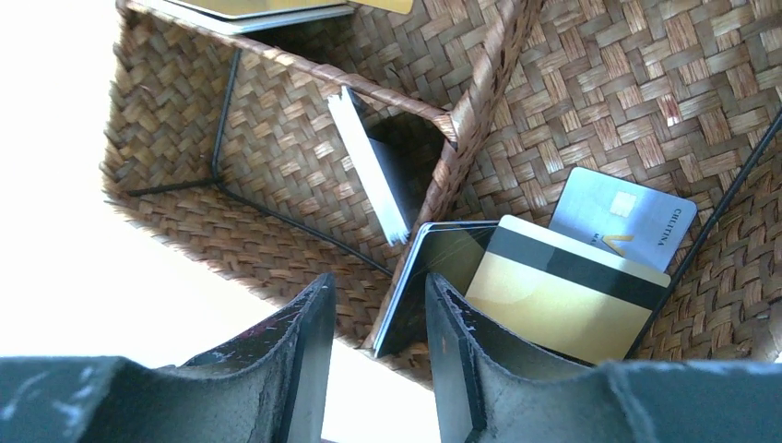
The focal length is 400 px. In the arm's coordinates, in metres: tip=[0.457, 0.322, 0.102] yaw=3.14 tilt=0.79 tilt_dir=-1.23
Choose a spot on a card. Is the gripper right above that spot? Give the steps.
Card: pixel (628, 219)
Where the gripper would land: (384, 276)
Offset right in the picture ≈ 0.097 m
Offset up in the picture ≈ 0.018 m
Picture right, in the arm's axes = (cos(yaw), sin(yaw)) = (cos(3.14), sin(3.14)) = (-1.000, 0.002)
Picture up, in the arm's axes = (-sin(yaw), cos(yaw)) = (-0.002, -1.000)
Move = offset right * picture right + offset up * picture up = 0.097 * (-1.000, 0.002) + 0.018 * (-0.002, -1.000) = (-0.097, -0.018) m
New position = tip + move = (0.457, 0.322) + (-0.097, -0.018) = (0.360, 0.304) m
Distance to move = sqrt((-0.097)^2 + (-0.018)^2) = 0.099 m
Lined up (within 0.02 m)? 0.099 >= 0.02, so no
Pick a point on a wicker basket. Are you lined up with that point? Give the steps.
Wicker basket: pixel (633, 94)
Where the gripper would land: (384, 276)
Offset right in the picture ≈ 0.095 m
Offset up in the picture ≈ 0.074 m
Picture right, in the arm's axes = (cos(yaw), sin(yaw)) = (cos(3.14), sin(3.14)) = (-1.000, 0.002)
Picture up, in the arm's axes = (-sin(yaw), cos(yaw)) = (-0.002, -1.000)
Move = offset right * picture right + offset up * picture up = 0.095 * (-1.000, 0.002) + 0.074 * (-0.002, -1.000) = (-0.095, -0.074) m
New position = tip + move = (0.457, 0.322) + (-0.095, -0.074) = (0.362, 0.248) m
Distance to move = sqrt((-0.095)^2 + (-0.074)^2) = 0.120 m
Lined up (within 0.02 m)? 0.120 >= 0.02, so no
